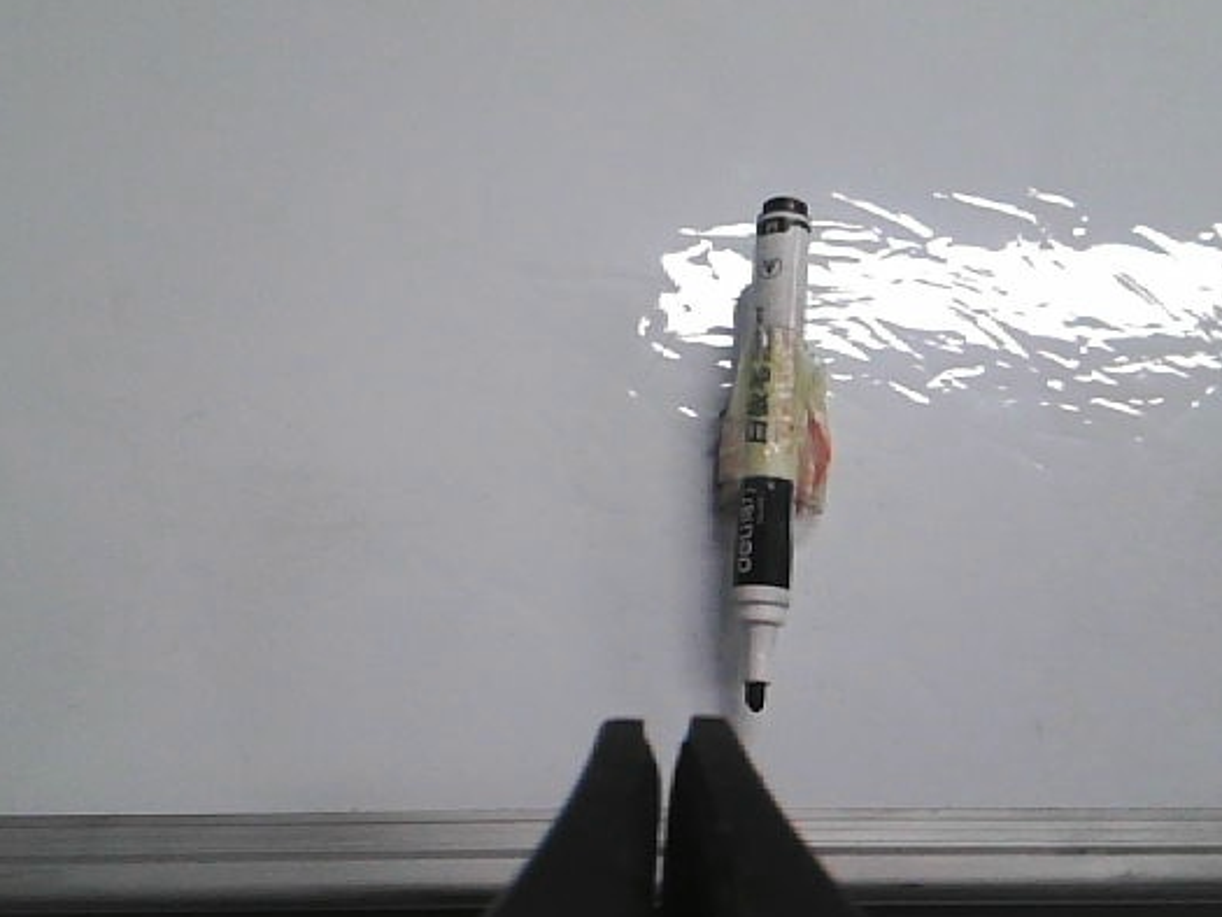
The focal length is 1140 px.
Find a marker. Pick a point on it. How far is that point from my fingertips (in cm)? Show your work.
Where the fingertips would meet: at (660, 801), depth ≈ 11.6 cm
Marker: at (764, 399), depth ≈ 29.3 cm
Ahead = object depth - fingertip depth = 29.3 - 11.6 = 17.7 cm
Right of the fingertips ≈ 2.6 cm
Down from the fingertips ≈ -5.2 cm
Total distance = √(ahead² + right² + down²) = √(17.7² + 2.6² + (-5.2)²) = 18.6 cm
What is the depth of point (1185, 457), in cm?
32.6
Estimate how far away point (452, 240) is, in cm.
33.2
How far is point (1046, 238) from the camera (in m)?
0.35
